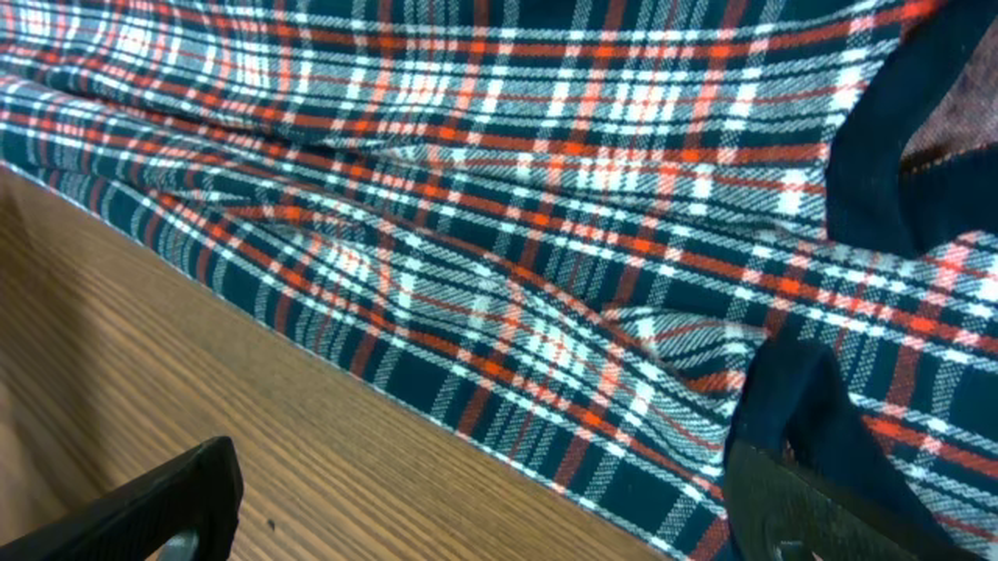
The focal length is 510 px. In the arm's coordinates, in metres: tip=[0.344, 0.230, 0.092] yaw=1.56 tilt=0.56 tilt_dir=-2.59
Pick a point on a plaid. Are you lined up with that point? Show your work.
Plaid: at (490, 189)
Spot straight below the gripper: (572, 389)
Gap right in the image ≈ -0.035 m
Gap up in the image ≈ 0.075 m
Image right, in the arm's axes = (cos(yaw), sin(yaw)) = (cos(1.56), sin(1.56)) = (0.011, 1.000)
Image up, in the arm's axes = (-sin(yaw), cos(yaw)) = (-1.000, 0.011)
Move = gap right · image right + gap up · image up = -0.035 · (0.011, 1.000) + 0.075 · (-1.000, 0.011) = (-0.075, -0.034) m
New position = tip + move = (0.344, 0.230) + (-0.075, -0.034) = (0.269, 0.196) m
Length of the move = √((-0.075)² + (-0.034)²) = 0.082 m
Lined up (within 0.02 m)? 0.082 ≥ 0.02, so no
